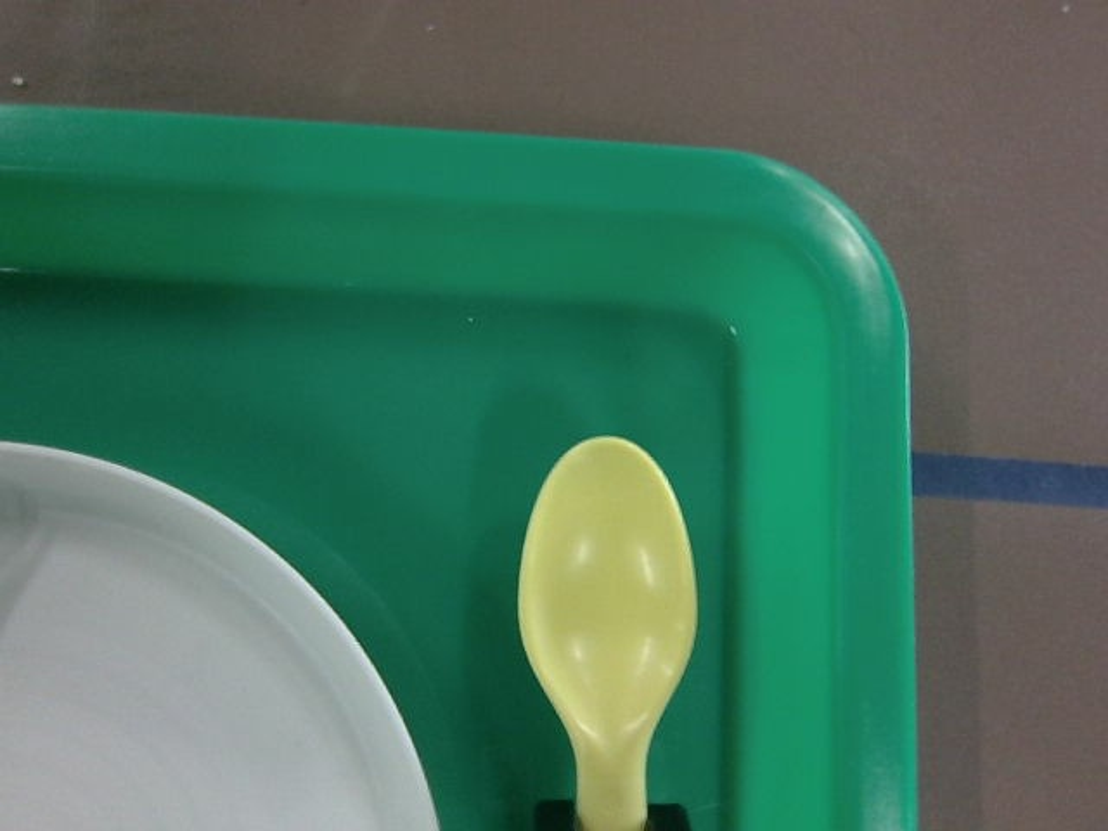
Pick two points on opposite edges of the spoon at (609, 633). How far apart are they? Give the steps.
Actual span: about 3.2 cm
Endpoints: (521, 633), (693, 633)
Span in pixels = 693 - 521 = 172 px
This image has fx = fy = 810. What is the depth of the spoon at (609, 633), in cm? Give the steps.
Distance = focal length * actual span / span in pixels = 810 * 3.2 / 172 = 15.1 cm
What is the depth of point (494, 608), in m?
0.17
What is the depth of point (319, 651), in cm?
15.8
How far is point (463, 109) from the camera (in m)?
0.19
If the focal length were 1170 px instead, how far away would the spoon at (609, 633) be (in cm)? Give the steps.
Distance = focal length * actual span / span in pixels = 1170 * 3.2 / 172 = 21.8 cm
